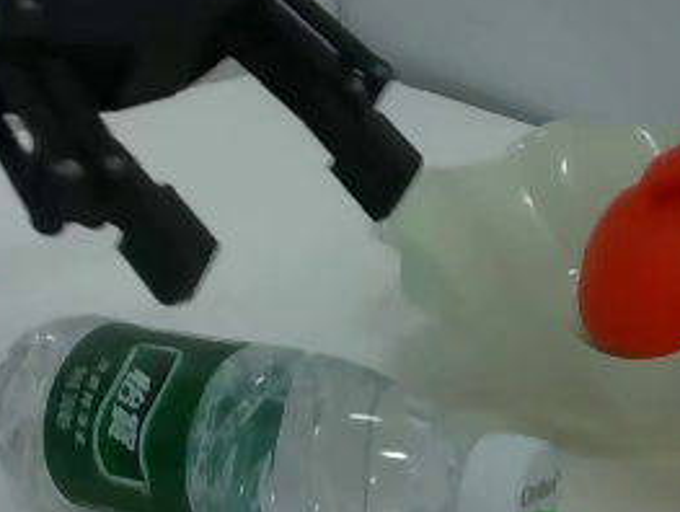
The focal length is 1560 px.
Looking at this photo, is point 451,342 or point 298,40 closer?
point 298,40

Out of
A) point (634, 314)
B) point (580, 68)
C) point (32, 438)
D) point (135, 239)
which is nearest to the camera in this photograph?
point (135, 239)

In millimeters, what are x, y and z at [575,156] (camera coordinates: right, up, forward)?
(94, 40, 624)

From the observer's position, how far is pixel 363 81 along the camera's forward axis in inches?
15.51

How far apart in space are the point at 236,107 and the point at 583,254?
0.363m

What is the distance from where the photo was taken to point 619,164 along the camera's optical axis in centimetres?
62.3

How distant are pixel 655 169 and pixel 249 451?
0.624 feet

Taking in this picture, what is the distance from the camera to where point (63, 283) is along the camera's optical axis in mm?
694

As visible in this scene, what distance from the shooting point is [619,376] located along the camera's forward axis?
18.71 inches

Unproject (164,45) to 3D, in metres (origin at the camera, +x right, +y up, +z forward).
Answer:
(-0.042, 0.050, 0.372)

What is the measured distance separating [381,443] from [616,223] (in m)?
0.151

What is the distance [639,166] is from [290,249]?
6.48 inches

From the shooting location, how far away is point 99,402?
0.458 metres

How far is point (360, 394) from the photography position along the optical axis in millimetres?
444

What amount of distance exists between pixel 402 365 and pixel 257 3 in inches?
8.69

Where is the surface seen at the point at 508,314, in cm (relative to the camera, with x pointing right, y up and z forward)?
(6.1, -2.1, 56.9)

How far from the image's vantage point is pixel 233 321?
634mm

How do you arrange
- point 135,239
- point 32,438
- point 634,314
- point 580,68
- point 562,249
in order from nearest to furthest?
point 135,239, point 32,438, point 634,314, point 562,249, point 580,68

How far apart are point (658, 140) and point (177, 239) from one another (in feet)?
1.029

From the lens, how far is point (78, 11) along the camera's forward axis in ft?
1.194

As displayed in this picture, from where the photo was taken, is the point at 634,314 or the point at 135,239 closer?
the point at 135,239

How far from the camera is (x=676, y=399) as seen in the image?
47.3 cm

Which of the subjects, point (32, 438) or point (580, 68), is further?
point (580, 68)
